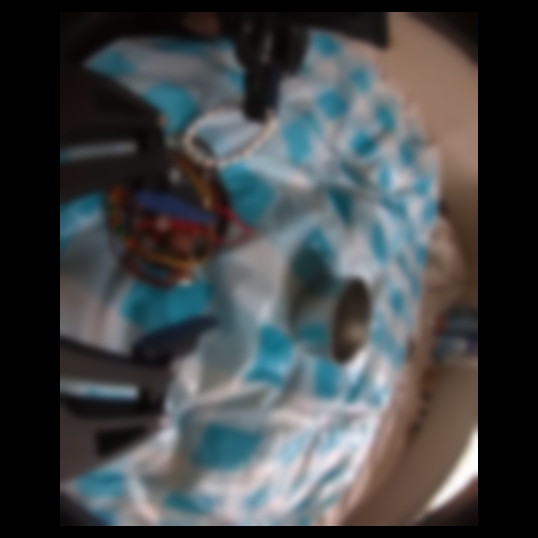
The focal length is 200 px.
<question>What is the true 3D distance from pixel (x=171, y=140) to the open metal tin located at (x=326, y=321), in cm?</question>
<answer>around 21 cm</answer>
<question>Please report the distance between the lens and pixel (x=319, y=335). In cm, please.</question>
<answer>around 17 cm</answer>
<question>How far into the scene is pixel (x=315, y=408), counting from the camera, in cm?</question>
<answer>around 19 cm</answer>
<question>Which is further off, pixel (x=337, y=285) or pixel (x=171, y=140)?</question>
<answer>pixel (x=337, y=285)</answer>
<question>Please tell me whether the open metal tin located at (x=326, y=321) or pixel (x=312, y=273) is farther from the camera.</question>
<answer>pixel (x=312, y=273)</answer>
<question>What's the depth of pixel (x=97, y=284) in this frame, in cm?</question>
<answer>around 9 cm</answer>
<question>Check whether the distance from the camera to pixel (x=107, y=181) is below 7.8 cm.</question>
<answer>yep</answer>
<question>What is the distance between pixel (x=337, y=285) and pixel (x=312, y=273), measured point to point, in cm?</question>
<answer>around 4 cm</answer>
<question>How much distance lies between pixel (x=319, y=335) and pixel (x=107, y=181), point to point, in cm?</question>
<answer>around 19 cm</answer>
